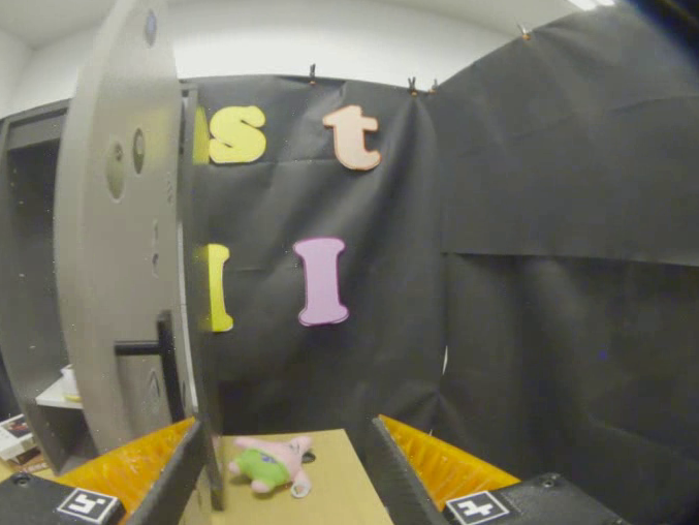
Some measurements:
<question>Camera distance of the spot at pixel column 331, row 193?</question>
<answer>It's 1.019 meters away.</answer>
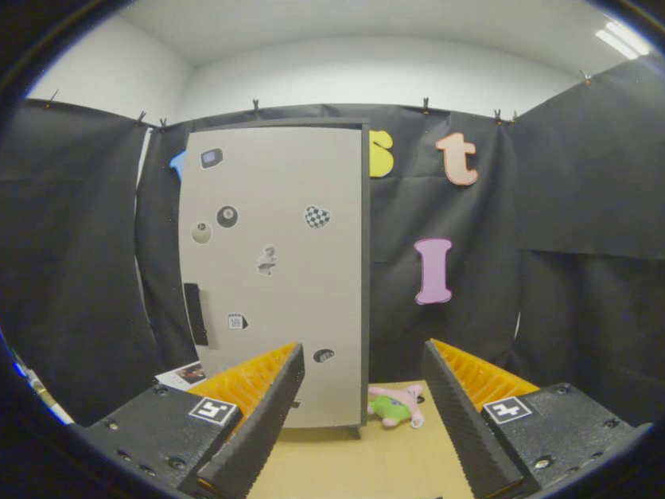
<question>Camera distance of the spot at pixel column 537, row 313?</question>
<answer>It's 0.776 meters away.</answer>
